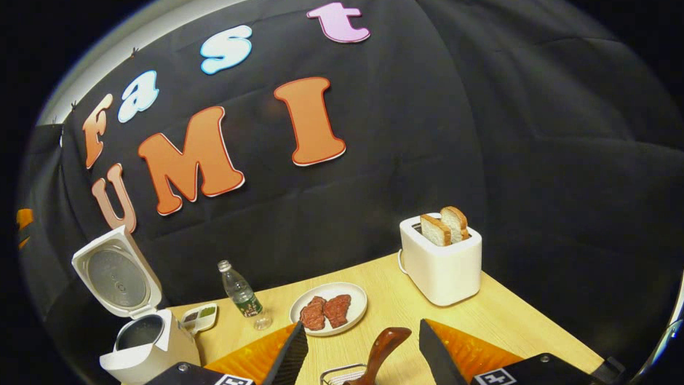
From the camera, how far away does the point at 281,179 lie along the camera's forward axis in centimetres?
67.5

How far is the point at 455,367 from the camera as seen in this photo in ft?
0.215

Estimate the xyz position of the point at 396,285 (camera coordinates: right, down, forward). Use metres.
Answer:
(0.135, 0.262, 0.532)

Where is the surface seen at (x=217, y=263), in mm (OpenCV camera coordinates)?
(-437, 261, 691)

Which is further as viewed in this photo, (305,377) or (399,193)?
(399,193)

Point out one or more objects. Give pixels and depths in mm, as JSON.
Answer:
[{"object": "table", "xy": [399, 297], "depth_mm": 481}]

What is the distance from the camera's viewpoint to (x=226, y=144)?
2.069ft

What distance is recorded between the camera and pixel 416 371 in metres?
0.253

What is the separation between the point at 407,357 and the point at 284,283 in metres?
0.541

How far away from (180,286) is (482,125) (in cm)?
129.0

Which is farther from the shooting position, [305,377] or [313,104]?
[313,104]

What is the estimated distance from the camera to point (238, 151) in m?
0.640

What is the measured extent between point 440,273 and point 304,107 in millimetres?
600

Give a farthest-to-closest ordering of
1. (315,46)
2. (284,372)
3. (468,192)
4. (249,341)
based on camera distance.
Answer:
(468,192), (315,46), (249,341), (284,372)

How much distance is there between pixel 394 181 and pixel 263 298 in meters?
0.592

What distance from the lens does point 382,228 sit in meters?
0.740

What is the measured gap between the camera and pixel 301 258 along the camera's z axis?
2.378ft

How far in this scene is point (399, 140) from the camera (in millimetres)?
694
